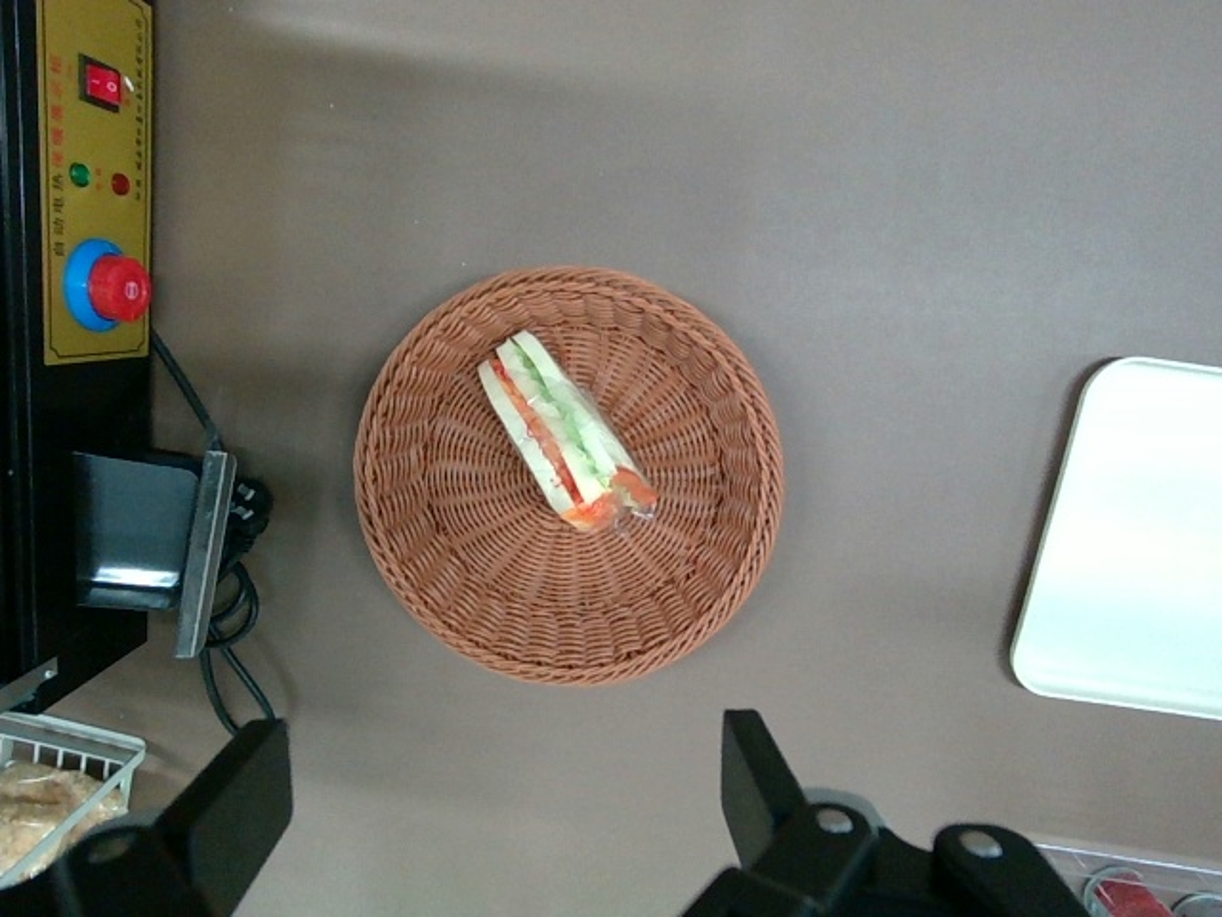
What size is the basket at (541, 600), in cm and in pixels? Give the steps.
True size: about 28.9 cm
Edges: (356, 475), (781, 475)
Size in pixels = 781 - 356 = 425 px
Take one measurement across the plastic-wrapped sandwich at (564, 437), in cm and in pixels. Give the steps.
True size: about 5.4 cm
Edges: (528, 463), (598, 413)
Size in pixels = sqrt((598 - 528)^2 + (463 - 413)^2) = 86 px
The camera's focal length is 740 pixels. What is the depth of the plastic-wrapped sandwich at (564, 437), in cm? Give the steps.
Distance = focal length * true size / size in pixels = 740 * 5.4 / 86 = 46.5 cm
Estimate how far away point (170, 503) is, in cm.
50.2
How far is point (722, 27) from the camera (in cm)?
49.3
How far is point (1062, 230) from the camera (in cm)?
51.1
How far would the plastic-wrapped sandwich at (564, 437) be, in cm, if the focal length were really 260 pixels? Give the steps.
Distance = focal length * true size / size in pixels = 260 * 5.4 / 86 = 16.3 cm
